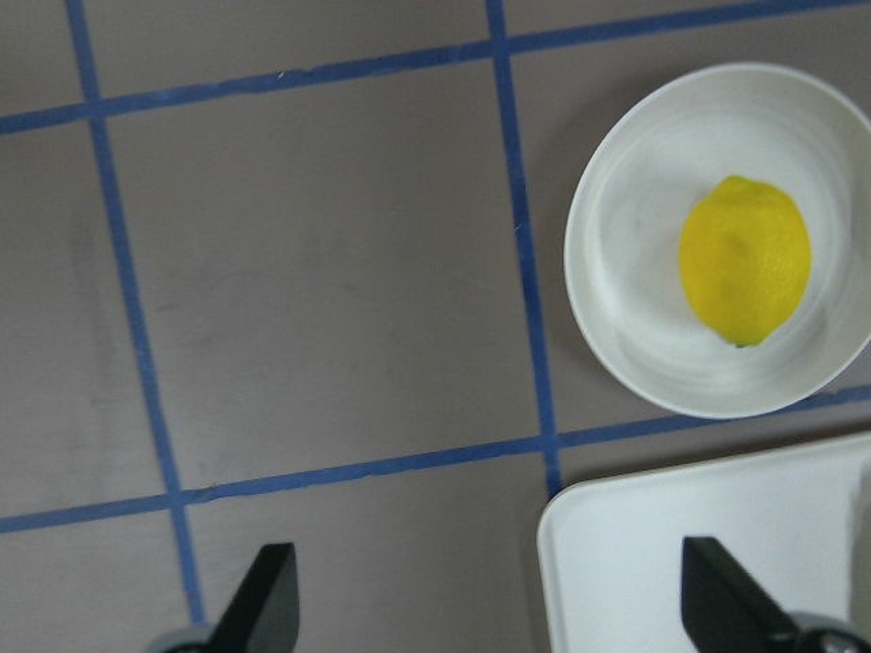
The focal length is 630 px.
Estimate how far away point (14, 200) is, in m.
0.371
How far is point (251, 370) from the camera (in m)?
0.389
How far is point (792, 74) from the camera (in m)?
0.348
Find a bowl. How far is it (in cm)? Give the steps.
Location: (769, 123)
Endpoints: (717, 65), (717, 418)
Size in pixels = 418 - 65 = 353 px
True size ~ 20.2 cm
Depth = focal length * true size / size in pixels = 630 * 20.2 / 353 = 36.1 cm
